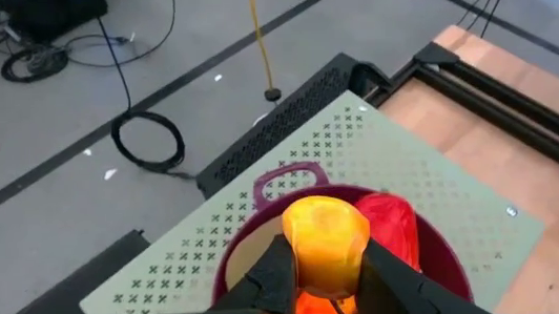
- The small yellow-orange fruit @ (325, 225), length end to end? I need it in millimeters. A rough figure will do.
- about 28 mm
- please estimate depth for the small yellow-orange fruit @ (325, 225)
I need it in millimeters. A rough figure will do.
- about 92 mm
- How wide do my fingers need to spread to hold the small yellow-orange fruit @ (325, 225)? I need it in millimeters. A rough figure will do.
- about 19 mm
